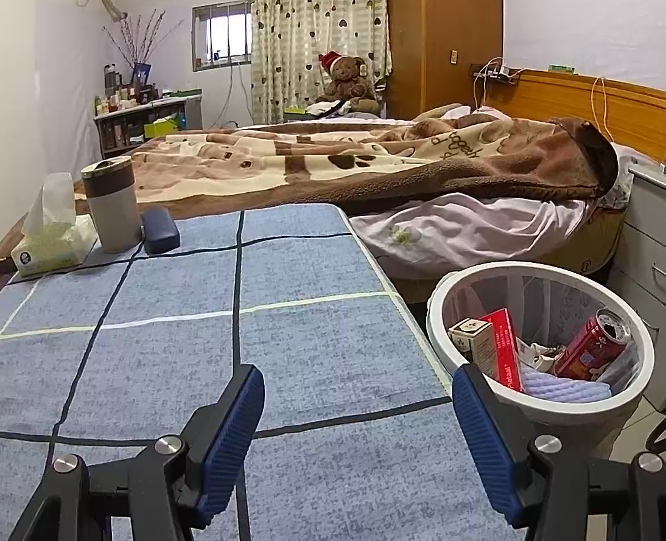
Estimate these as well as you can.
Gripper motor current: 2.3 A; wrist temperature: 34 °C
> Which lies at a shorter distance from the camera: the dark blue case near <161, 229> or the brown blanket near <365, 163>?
The dark blue case, by the look of it.
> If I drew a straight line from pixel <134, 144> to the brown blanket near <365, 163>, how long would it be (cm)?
Best guess: 195.1 cm.
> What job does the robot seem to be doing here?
It may be tidying up a bedroom table, though the grippers are empty and the exact task isn't clear.
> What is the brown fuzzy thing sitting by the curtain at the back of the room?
It is a teddy bear wearing a red and white hat.
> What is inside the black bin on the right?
The bin is actually white-rimmed, not black, and it holds a red drink can, small boxes and other rubbish.
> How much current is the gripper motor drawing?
The gripper motor is drawing 2.3 A.
